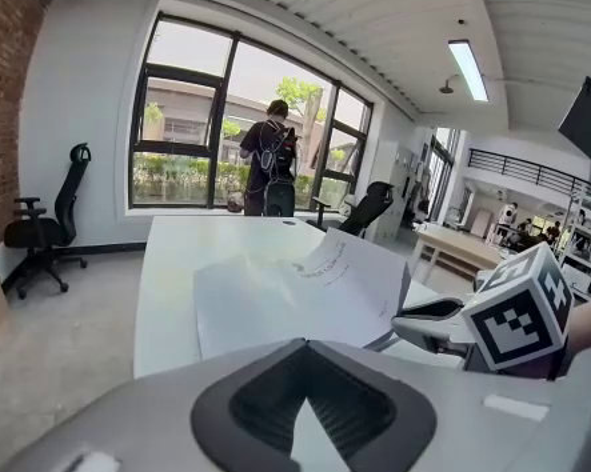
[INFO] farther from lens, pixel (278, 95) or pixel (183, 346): Pixel (278, 95).
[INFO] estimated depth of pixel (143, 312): 0.23 meters.
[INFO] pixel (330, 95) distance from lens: 2.86 meters.
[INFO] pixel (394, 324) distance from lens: 0.23 meters.
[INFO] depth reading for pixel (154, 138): 1.84 meters.
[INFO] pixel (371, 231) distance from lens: 3.55 meters.
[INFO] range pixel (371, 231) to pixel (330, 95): 2.45 meters.
